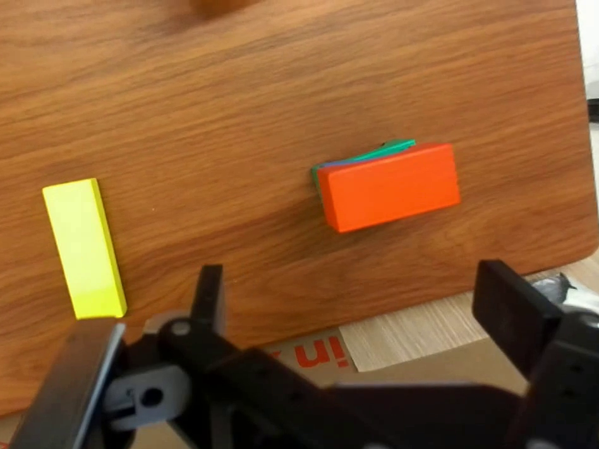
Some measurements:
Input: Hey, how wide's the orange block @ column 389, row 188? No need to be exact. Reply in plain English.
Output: That'd be about 3 centimeters.
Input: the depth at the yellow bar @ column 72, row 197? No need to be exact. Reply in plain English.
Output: About 28 centimeters.
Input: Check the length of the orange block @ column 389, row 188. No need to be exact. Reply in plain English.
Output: 7 centimeters.
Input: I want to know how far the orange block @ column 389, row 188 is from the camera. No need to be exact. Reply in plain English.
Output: Somewhere near 25 centimeters.
